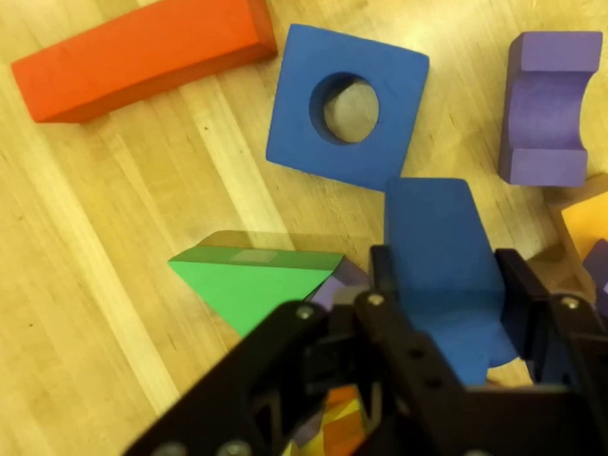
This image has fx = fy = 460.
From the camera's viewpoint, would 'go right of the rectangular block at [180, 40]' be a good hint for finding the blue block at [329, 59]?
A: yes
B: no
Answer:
A
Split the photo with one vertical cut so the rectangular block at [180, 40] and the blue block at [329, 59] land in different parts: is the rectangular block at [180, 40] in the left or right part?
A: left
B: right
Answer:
A
